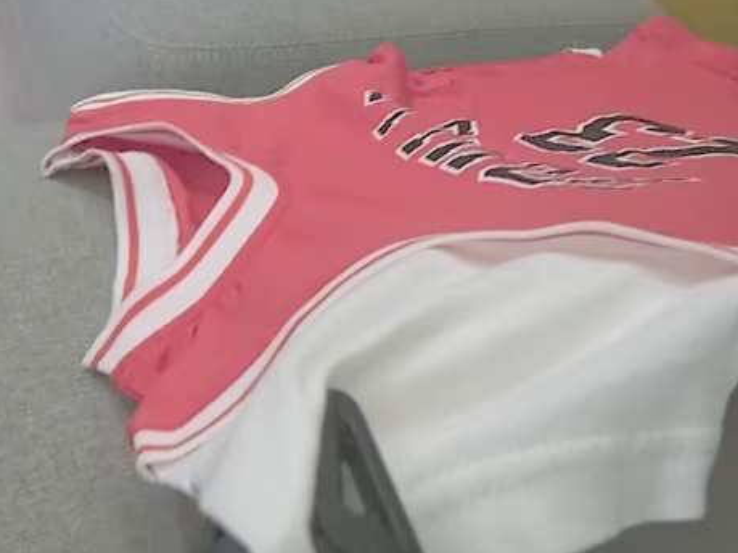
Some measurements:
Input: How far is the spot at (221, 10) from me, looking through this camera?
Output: Around 0.617 m.
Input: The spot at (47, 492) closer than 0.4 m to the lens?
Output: Yes.
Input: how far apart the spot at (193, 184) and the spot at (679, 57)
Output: Around 0.315 m.
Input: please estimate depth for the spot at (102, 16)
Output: Around 0.631 m.
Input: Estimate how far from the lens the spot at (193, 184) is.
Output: Around 0.303 m.
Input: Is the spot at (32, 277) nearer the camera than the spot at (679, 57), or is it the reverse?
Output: The spot at (32, 277).
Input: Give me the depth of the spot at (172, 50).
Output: Around 0.591 m.
